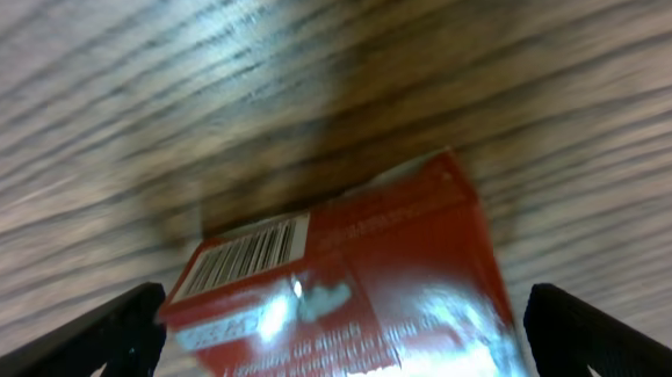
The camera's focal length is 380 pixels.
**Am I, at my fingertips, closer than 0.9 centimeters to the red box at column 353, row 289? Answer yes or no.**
no

